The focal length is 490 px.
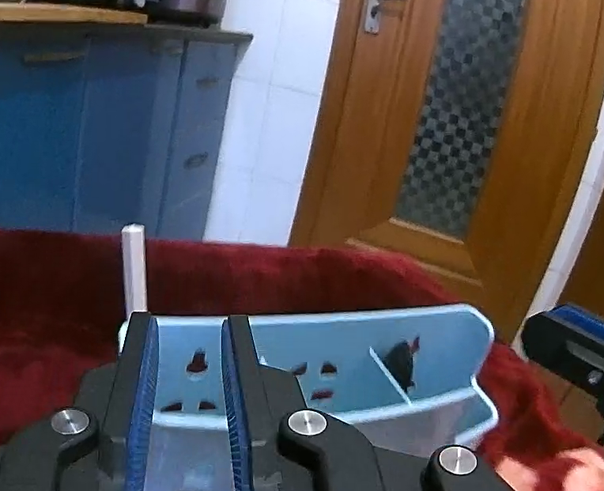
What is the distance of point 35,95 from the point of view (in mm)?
643

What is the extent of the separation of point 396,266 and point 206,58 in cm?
92.1

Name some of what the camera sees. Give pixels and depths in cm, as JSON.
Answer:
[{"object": "white stick-like utensil", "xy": [134, 273], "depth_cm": 18.0}, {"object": "light blue utensil holder", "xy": [363, 363], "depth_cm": 25.0}]

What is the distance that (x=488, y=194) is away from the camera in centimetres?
145.0

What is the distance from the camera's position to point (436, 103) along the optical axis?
4.579 feet

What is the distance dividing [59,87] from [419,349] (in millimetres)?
695

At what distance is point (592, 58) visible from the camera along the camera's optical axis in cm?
121.9

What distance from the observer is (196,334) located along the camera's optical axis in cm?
20.7

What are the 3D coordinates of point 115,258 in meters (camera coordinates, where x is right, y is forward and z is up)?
(-0.169, 0.421, -0.014)

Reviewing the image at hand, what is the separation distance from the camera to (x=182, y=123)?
3.976 ft

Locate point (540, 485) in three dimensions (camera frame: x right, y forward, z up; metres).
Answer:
(0.176, 0.286, -0.168)

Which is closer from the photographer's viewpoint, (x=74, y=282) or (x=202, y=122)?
(x=74, y=282)

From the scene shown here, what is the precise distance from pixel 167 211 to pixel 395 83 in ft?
2.528

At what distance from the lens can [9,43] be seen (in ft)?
1.790

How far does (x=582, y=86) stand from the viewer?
1.258 meters

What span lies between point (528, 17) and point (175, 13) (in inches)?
40.74

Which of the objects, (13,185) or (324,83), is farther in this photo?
(324,83)

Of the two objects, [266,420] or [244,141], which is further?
[244,141]
